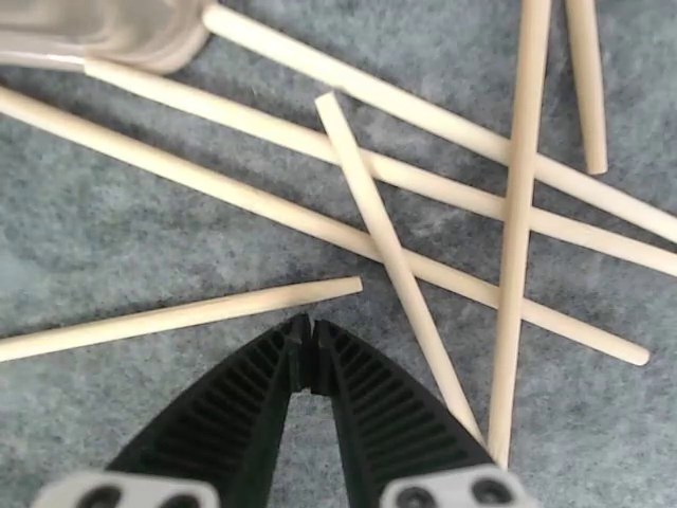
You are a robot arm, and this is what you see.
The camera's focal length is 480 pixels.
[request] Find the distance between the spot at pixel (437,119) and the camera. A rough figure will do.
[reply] 5 inches.
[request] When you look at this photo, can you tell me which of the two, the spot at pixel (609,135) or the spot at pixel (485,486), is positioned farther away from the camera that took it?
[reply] The spot at pixel (609,135).
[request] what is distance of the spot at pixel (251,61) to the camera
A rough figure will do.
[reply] 5 inches.
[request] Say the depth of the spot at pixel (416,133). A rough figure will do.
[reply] 5 inches.
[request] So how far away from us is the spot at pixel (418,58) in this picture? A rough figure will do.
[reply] 5 inches.
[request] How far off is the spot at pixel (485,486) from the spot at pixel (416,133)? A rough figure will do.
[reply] 3 inches.
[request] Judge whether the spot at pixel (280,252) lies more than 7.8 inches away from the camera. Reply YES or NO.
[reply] NO.
